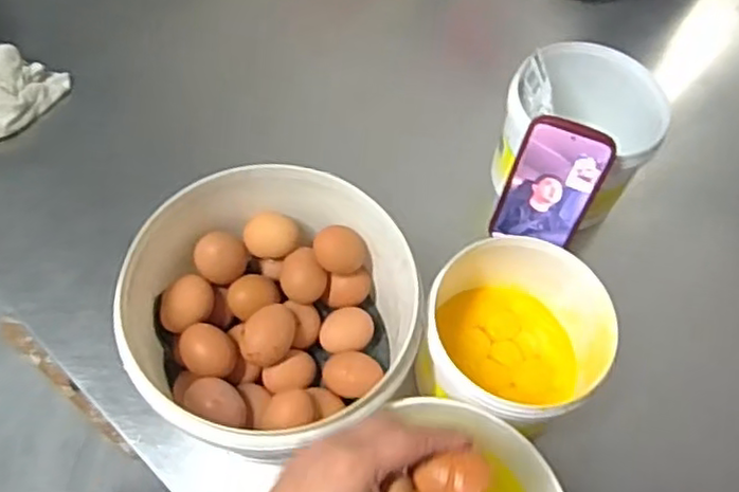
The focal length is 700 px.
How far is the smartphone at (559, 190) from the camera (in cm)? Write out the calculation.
Opposite edges: (578, 123), (532, 238)
Physical size parallel to the image plane: about 12.0 cm
Size in pixels = sqrt((578 - 532)^2 + (238 - 123)^2) = 124 px
Depth = focal length * physical size / size in pixels = 700 * 12.0 / 124 = 67.7 cm
